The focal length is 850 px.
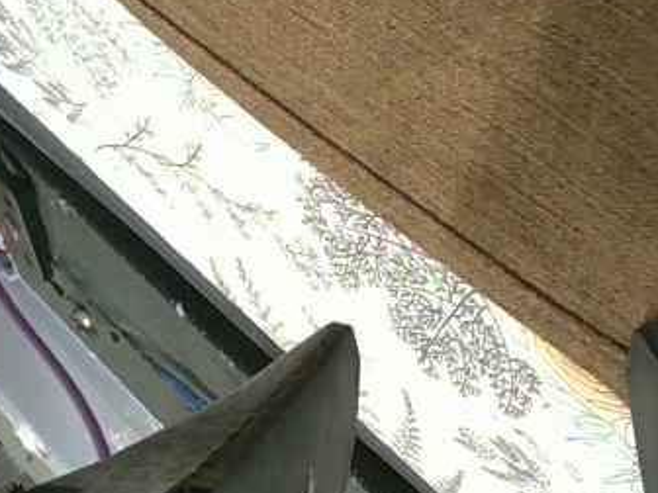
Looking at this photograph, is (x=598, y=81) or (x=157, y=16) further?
(x=157, y=16)

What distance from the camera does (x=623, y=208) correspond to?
0.134 meters

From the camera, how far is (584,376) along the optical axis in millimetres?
171

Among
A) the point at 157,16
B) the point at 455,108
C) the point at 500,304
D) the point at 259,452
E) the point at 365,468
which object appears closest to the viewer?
the point at 259,452

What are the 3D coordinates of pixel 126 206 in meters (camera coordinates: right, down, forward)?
(-0.072, -0.015, 0.333)

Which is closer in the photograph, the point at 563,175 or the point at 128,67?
the point at 563,175

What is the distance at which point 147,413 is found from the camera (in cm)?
45.9

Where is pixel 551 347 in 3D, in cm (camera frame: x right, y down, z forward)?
(4.7, 2.1, 17.5)

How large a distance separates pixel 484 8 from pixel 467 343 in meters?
0.089

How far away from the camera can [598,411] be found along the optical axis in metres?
0.173

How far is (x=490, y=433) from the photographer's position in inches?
8.36

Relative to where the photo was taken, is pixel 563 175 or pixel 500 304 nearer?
pixel 563 175

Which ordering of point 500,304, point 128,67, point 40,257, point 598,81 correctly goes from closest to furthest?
point 598,81
point 500,304
point 128,67
point 40,257

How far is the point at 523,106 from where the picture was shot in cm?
13.9

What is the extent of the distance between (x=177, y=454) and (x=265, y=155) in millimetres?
142

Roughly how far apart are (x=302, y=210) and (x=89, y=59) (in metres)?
0.099

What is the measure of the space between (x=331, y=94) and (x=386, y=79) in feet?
0.064

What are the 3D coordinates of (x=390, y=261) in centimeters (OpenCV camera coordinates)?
(1.5, 0.4, 20.6)

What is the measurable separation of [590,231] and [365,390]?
125 mm

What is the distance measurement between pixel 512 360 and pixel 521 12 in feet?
0.285

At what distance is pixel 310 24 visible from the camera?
173 millimetres

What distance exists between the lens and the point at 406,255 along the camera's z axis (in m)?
0.200

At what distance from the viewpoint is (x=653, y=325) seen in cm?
13.0
